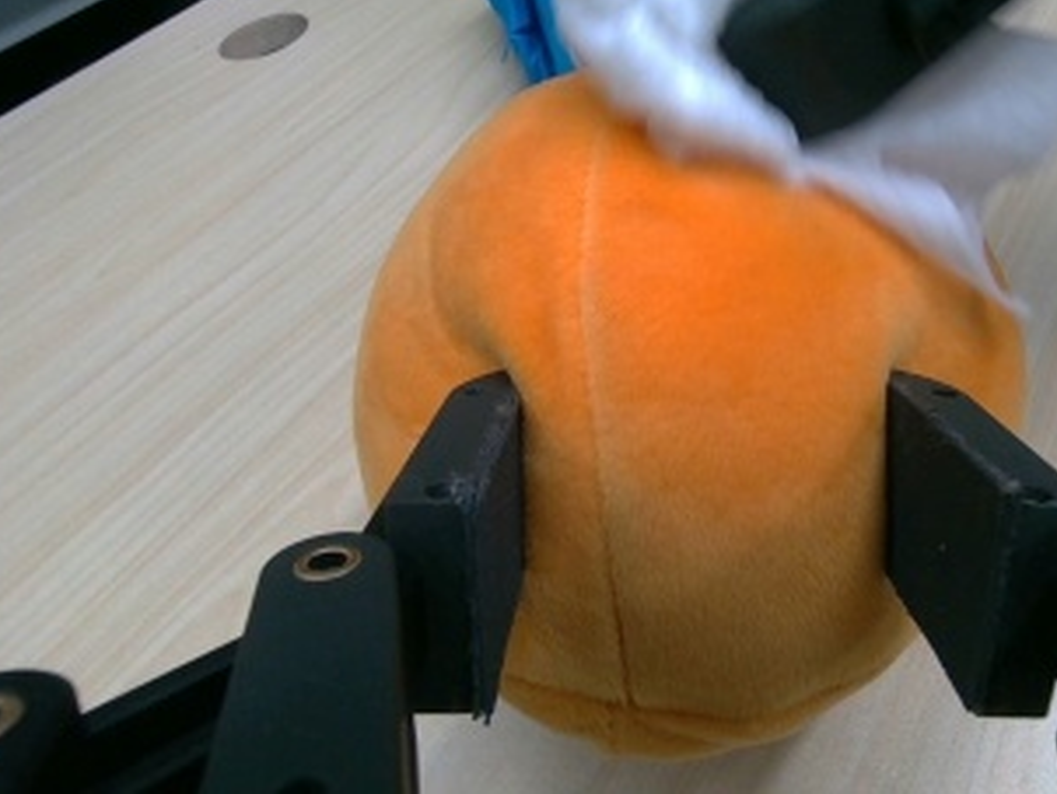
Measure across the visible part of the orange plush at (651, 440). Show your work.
True size ≈ 7.3 cm
Opposite edges: (522, 708), (777, 182)
Size in pixels = √((777 - 522)² + (708 - 182)²) = 585 px
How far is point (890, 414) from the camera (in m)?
0.091
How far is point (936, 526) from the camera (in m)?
0.081
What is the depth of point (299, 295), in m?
0.269
